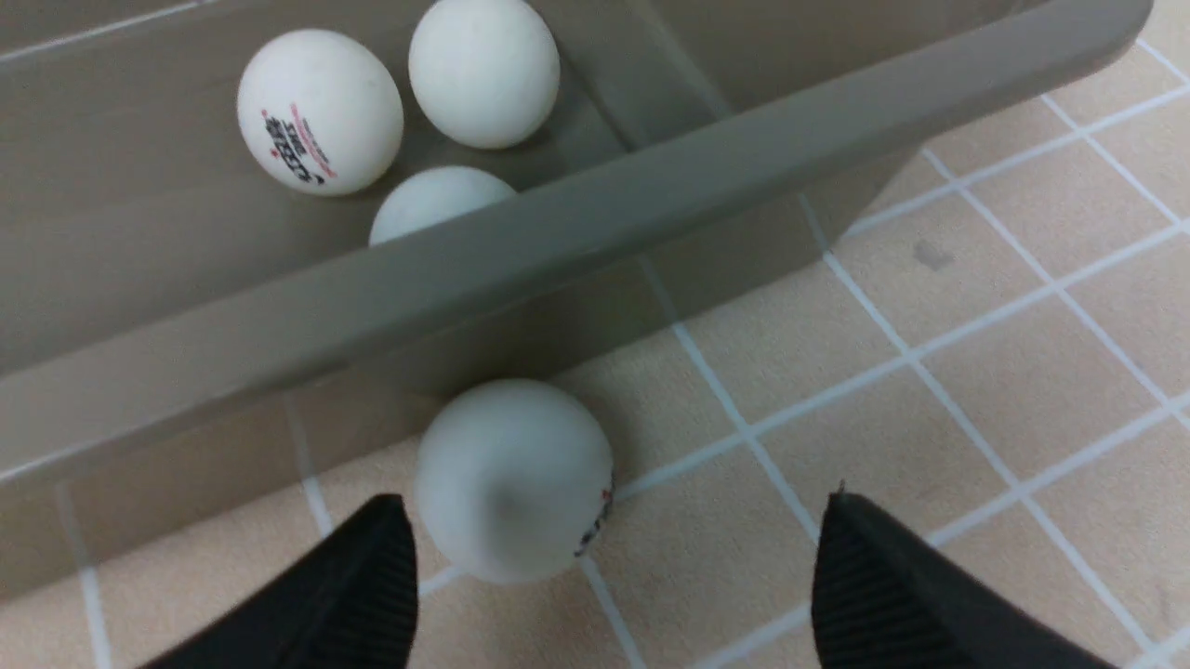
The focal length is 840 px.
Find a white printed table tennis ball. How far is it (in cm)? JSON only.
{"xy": [320, 112], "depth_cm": 20.4}
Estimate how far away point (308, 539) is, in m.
0.18
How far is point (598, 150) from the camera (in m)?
0.24
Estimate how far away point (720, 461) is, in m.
0.20
